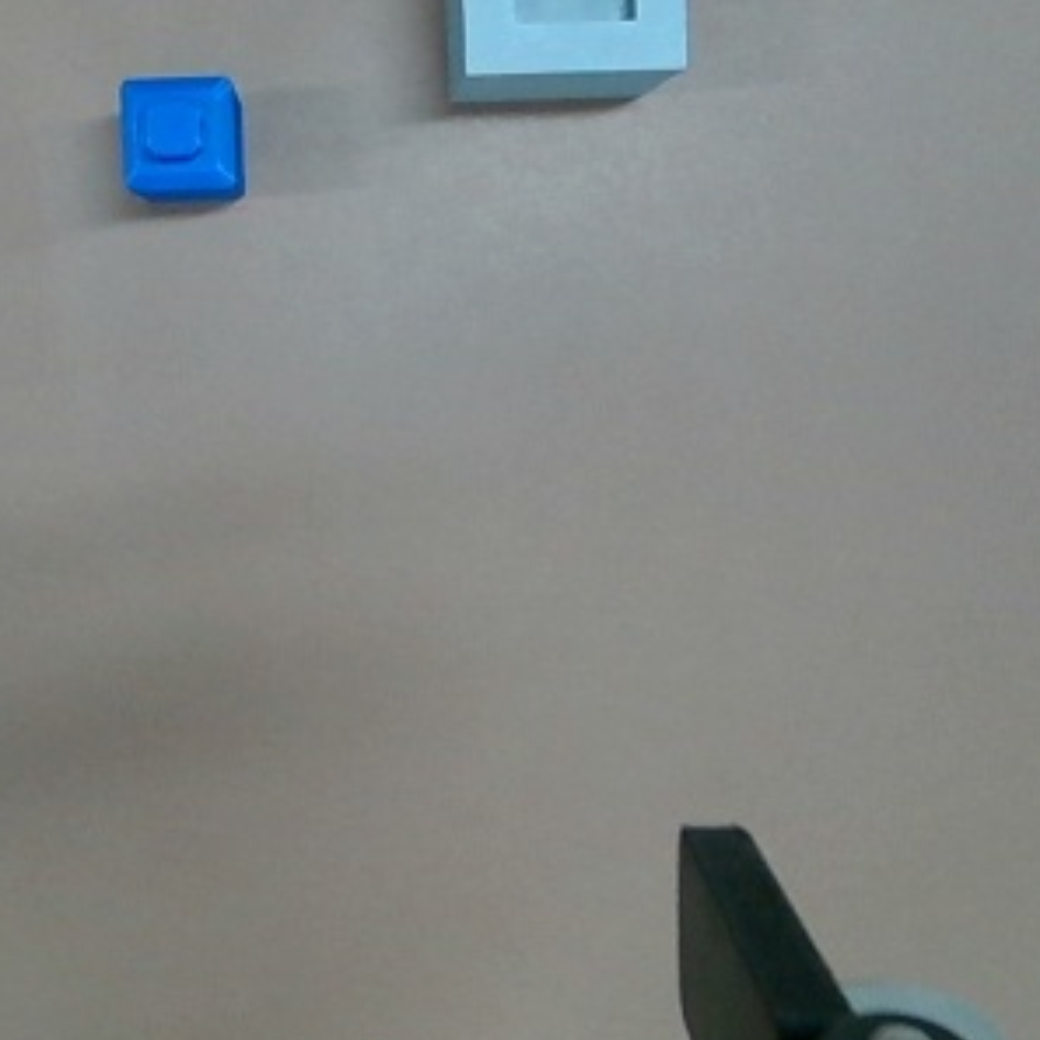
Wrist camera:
How wide does the blue block at [176, 120] measure?
Options: 0.023 m | 0.047 m
0.047 m

Give the depth of the blue block at [176, 120] relative to the camera.
Options: 0.549 m | 1.981 m | 1.043 m
0.549 m

